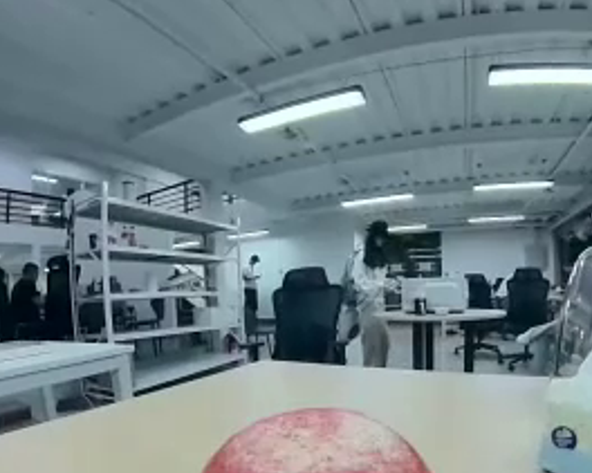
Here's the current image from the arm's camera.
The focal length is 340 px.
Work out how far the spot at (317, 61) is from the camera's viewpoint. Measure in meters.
The spot at (317, 61) sits about 2.60 m away.
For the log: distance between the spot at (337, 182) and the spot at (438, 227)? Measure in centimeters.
Approximately 171 cm.
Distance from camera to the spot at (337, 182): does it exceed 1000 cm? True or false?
False.
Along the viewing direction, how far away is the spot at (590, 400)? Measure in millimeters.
Looks like 170 mm.
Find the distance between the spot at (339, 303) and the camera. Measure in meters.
The depth is 2.14 m.
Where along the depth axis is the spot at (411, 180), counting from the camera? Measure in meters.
Somewhere near 5.13 m.
